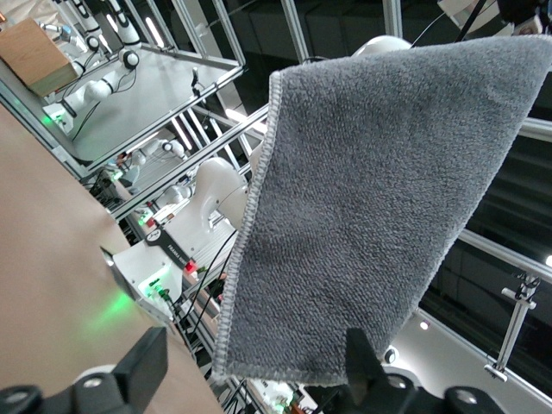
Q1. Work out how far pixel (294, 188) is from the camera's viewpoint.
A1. approx. 15.4 cm

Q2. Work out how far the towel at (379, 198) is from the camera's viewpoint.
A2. approx. 16.0 cm

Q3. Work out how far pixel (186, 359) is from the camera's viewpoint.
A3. approx. 78.8 cm

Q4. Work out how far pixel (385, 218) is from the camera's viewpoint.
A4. approx. 16.0 cm

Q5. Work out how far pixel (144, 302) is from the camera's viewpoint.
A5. approx. 78.3 cm

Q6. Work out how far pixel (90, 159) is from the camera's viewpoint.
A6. approx. 207.6 cm

